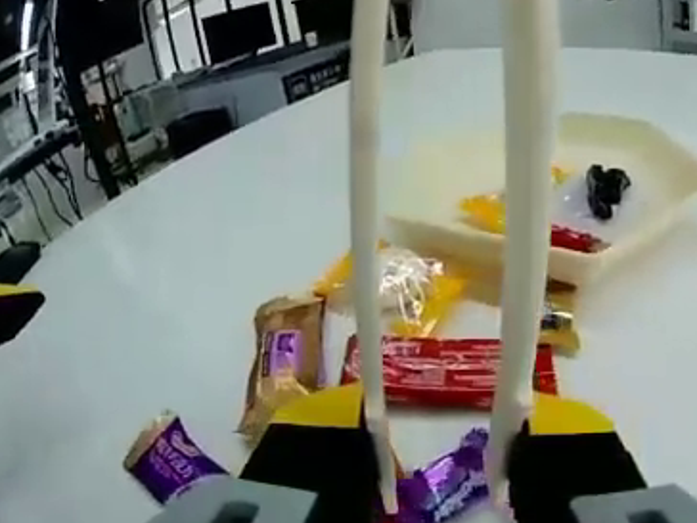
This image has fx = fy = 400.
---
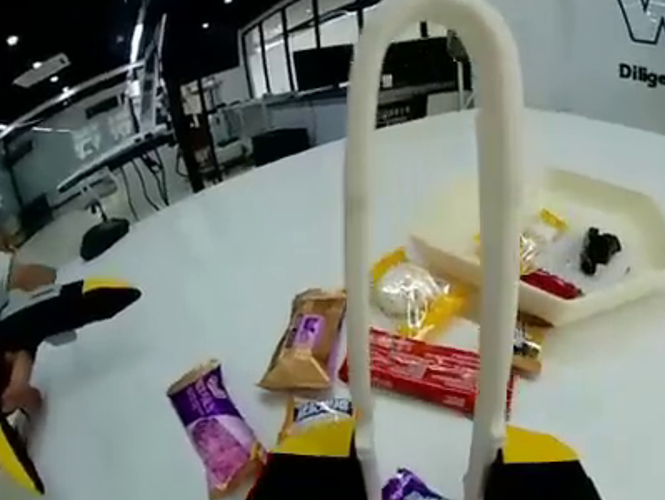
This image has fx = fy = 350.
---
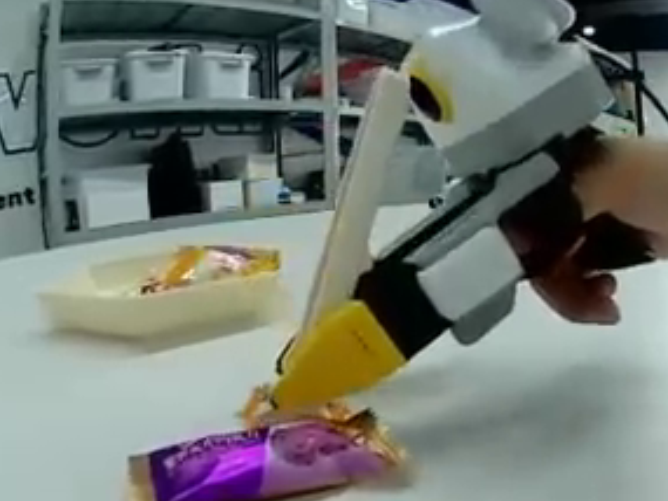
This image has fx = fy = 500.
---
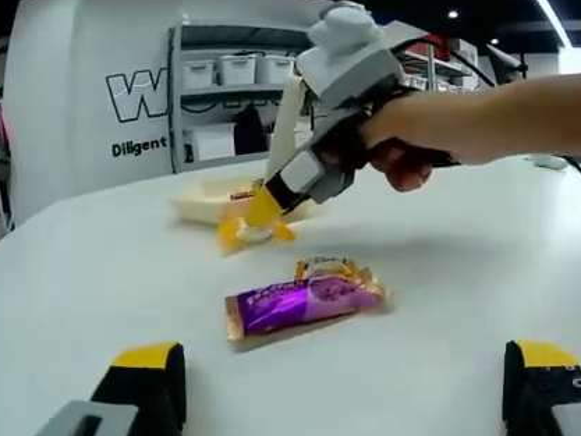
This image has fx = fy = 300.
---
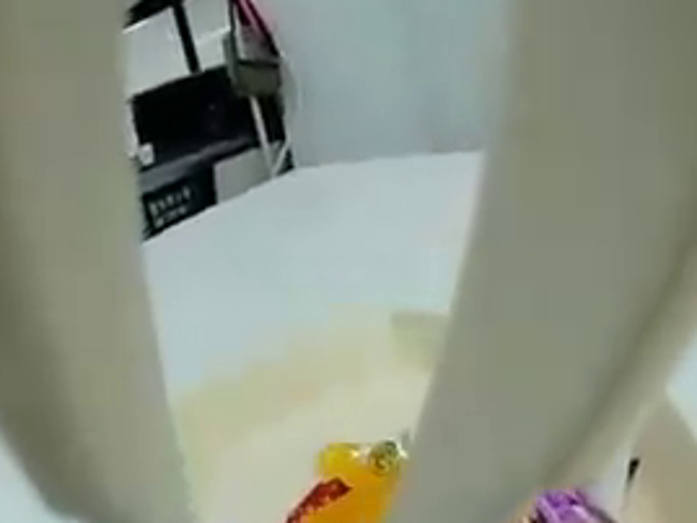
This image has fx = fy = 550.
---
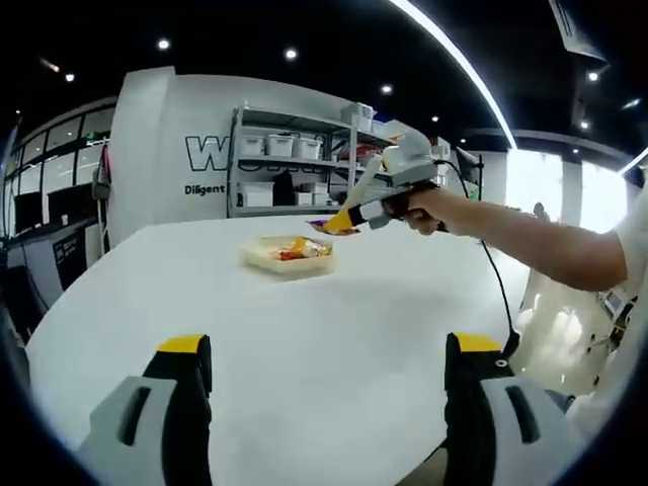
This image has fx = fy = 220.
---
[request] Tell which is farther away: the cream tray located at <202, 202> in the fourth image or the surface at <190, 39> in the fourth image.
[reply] surface at <190, 39> in the fourth image
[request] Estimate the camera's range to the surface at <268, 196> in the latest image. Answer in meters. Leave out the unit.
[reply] 2.366
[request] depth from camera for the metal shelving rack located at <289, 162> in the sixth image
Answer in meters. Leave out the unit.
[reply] 2.319
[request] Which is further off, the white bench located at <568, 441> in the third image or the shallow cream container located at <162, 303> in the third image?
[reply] shallow cream container
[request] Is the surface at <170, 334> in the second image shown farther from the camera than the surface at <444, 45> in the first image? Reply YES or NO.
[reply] NO
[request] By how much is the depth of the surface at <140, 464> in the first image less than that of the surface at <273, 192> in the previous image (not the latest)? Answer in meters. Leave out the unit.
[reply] 0.723
